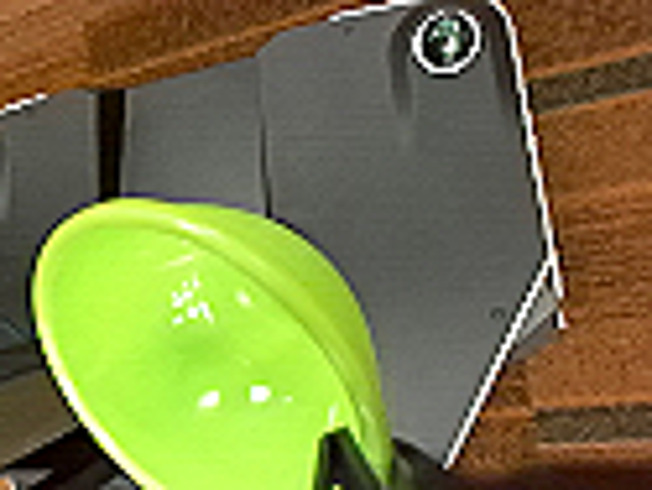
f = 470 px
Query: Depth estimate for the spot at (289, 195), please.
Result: 43.8cm
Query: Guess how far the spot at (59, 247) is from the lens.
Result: 13.4cm
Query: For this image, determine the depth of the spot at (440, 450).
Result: 37.8cm
